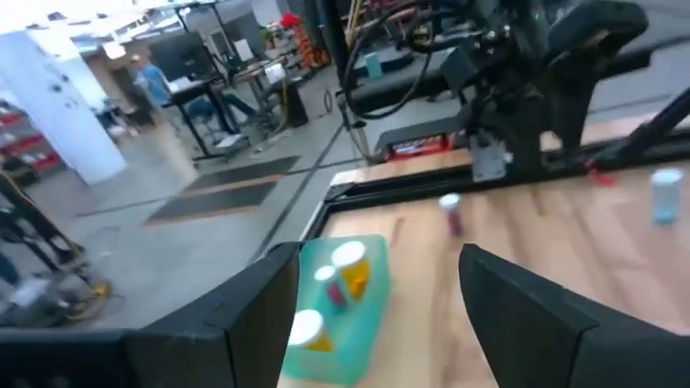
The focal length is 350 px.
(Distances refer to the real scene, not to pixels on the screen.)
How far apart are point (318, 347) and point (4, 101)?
6.120 meters

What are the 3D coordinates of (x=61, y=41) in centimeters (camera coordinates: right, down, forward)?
(-380.4, -207.2, 459.1)

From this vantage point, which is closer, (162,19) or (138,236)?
(138,236)

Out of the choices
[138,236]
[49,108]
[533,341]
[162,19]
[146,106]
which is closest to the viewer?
[533,341]

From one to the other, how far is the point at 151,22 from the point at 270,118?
236.6cm

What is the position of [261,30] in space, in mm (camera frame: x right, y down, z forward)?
(-1254, -2411, 5024)

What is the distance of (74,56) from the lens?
185.89 inches

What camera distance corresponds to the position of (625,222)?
0.437 meters

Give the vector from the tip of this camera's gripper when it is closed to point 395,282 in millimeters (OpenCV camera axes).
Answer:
(55, 99, 371)

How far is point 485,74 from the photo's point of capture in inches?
12.69

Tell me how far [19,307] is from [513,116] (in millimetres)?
3172

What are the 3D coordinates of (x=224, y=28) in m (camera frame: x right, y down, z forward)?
(-1.712, -2.344, 4.814)

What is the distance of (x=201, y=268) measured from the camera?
7.704 feet

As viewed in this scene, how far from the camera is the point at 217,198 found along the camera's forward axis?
333.2 cm

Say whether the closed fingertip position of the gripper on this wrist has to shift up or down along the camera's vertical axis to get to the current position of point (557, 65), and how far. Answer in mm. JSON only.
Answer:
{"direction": "up", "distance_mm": 130}

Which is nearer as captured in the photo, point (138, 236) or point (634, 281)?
point (634, 281)

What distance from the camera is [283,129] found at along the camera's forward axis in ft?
15.217

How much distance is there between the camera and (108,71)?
5.065 m

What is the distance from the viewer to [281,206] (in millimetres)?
2759

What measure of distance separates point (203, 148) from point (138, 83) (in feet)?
6.750

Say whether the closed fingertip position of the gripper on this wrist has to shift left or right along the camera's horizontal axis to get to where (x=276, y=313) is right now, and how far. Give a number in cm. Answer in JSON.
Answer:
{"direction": "left", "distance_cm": 2.7}

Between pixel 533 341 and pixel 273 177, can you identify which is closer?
pixel 533 341

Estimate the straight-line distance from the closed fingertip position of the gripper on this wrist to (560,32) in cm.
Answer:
27.6

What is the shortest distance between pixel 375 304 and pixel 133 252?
3118 millimetres

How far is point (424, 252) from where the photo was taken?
51.4 centimetres

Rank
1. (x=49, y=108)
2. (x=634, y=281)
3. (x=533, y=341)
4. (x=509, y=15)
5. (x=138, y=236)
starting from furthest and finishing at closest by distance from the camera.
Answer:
1. (x=49, y=108)
2. (x=138, y=236)
3. (x=634, y=281)
4. (x=509, y=15)
5. (x=533, y=341)

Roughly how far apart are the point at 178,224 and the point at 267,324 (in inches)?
133.23
